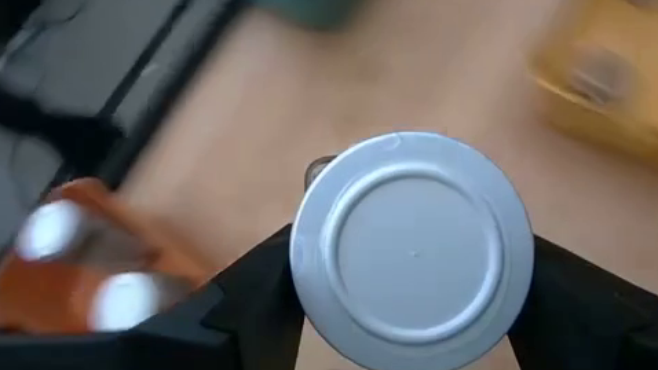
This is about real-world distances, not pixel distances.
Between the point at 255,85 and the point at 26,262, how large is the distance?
0.896 feet

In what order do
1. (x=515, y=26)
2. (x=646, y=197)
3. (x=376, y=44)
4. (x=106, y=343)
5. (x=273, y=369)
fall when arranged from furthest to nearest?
(x=376, y=44) → (x=515, y=26) → (x=646, y=197) → (x=273, y=369) → (x=106, y=343)

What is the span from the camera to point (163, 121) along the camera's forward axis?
50.0 cm

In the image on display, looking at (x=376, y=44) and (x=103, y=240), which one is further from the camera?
(x=376, y=44)

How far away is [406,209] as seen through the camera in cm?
8.3

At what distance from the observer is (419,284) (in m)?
0.08

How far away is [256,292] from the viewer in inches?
2.85

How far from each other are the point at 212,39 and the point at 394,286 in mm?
485

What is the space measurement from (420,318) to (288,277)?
2.6cm

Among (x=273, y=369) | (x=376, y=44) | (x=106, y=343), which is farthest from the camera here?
(x=376, y=44)

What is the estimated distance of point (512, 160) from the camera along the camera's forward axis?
36.0 cm

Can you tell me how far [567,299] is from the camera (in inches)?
2.68

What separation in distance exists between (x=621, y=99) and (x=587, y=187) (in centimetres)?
7.7

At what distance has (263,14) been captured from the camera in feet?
1.62

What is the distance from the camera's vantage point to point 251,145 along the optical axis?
452 millimetres

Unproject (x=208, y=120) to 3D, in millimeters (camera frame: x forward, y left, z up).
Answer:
(478, 127, 69)

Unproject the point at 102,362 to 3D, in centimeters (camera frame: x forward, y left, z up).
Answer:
(3.7, 1.8, -1.4)

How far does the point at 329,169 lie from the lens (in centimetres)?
8.7

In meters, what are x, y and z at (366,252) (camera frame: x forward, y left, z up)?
(0.083, -0.007, -0.012)

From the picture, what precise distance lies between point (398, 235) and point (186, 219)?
15.83 inches

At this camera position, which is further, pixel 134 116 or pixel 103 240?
pixel 134 116

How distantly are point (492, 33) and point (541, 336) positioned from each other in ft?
1.24

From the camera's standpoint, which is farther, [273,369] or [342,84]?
[342,84]
